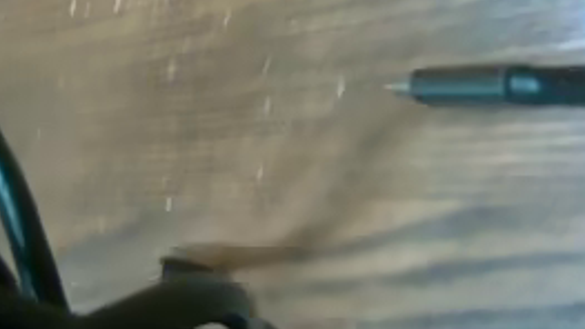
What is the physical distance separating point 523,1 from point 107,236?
142 mm

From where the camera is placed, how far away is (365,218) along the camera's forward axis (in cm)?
19.0

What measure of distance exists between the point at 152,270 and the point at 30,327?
14.7 cm

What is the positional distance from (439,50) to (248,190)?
63mm

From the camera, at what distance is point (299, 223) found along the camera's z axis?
0.199 meters

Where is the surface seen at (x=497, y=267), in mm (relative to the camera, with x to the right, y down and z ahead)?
(45, 24, 176)

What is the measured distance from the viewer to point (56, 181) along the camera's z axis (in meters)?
0.244

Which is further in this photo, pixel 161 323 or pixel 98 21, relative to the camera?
pixel 98 21

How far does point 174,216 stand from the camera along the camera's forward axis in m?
0.221

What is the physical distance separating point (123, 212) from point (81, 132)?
31mm

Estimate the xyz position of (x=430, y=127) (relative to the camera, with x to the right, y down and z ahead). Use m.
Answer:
(0.030, -0.008, 0.178)

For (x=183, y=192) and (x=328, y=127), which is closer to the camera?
(x=328, y=127)

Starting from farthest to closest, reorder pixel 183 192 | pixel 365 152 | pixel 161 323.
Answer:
pixel 183 192, pixel 365 152, pixel 161 323

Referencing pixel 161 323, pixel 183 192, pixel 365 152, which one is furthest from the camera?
pixel 183 192

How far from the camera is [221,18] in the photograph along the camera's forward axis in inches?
7.87

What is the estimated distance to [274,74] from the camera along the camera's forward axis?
0.195m

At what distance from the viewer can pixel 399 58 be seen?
179 millimetres

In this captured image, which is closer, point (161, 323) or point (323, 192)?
point (161, 323)

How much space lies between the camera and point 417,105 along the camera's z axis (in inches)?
7.03

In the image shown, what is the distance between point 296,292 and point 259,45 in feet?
0.223

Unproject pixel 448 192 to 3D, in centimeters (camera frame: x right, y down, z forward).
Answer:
(3.5, 0.7, 17.9)

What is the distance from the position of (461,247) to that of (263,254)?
5.5 centimetres

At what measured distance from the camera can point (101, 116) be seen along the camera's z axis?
0.749 ft
